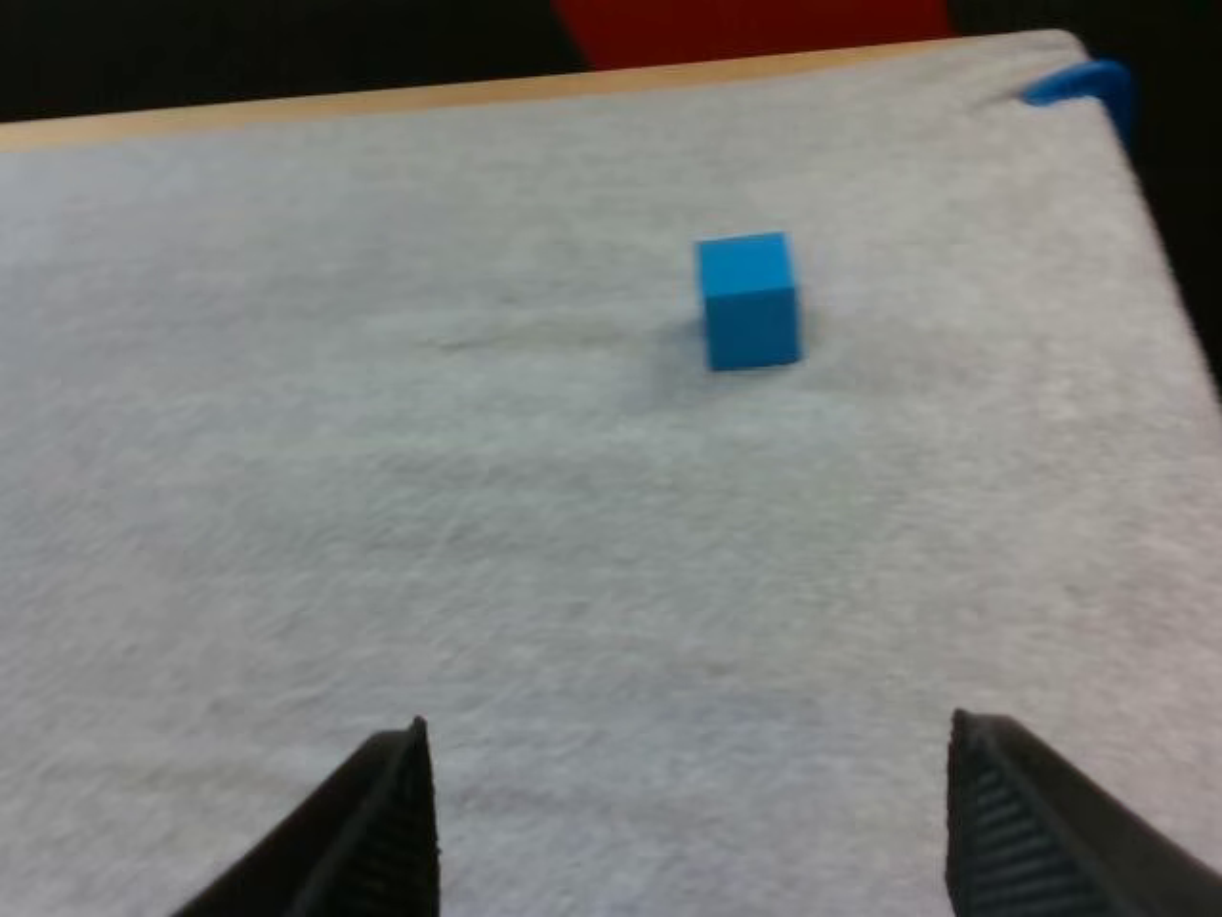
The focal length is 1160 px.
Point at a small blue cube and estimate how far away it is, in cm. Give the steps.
Pixel: (749, 291)
Edges: (743, 238), (757, 367)
Size in the image = √((757 - 743)² + (367 - 238)²) = 130 px
Real size ≈ 5.5 cm
Depth = focal length × real size / size in the image = 1160 × 5.5 / 130 = 49.1 cm
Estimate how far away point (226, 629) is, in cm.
43.6
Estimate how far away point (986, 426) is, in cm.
45.5
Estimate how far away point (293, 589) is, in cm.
44.6
